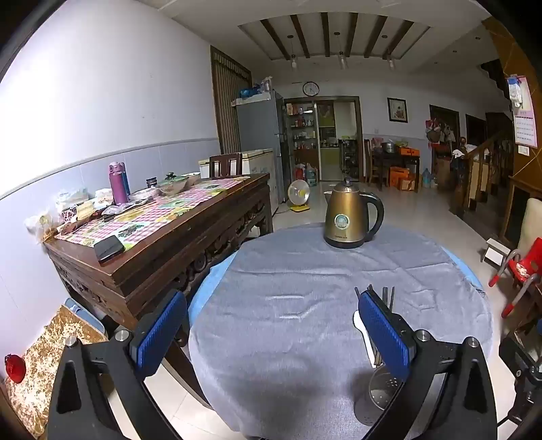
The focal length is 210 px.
Which one is less deep in the scene, the point at [346, 142] or the point at [332, 80]?
1) the point at [346, 142]
2) the point at [332, 80]
-> 2) the point at [332, 80]
Which one is less deep in the scene, the point at [129, 182] or the point at [239, 390]?
1) the point at [239, 390]
2) the point at [129, 182]
-> 1) the point at [239, 390]
Which one is less deep in the scene, the point at [205, 340] or the point at [247, 88]?
1) the point at [247, 88]
2) the point at [205, 340]
-> 2) the point at [205, 340]
How far is the point at [306, 278] from where the picture was taken?
1) 1.2 feet
2) 5.8 feet
3) 3.4 feet
4) 2.0 feet
-> 4) 2.0 feet
distance the point at [247, 88] and the point at [205, 340]
1) 27.8 feet
2) 13.6 feet
3) 6.6 feet
-> 2) 13.6 feet
What distance separates the point at [306, 278] from the point at [129, 182]?
1) 2.4 feet
2) 4.6 feet
3) 1.2 feet
4) 8.8 feet
-> 2) 4.6 feet
How much is the distance from the point at [332, 80] to the point at [346, 142]?
1) 3.4 feet
2) 2.3 feet
3) 1.5 feet
4) 5.1 feet
-> 4) 5.1 feet
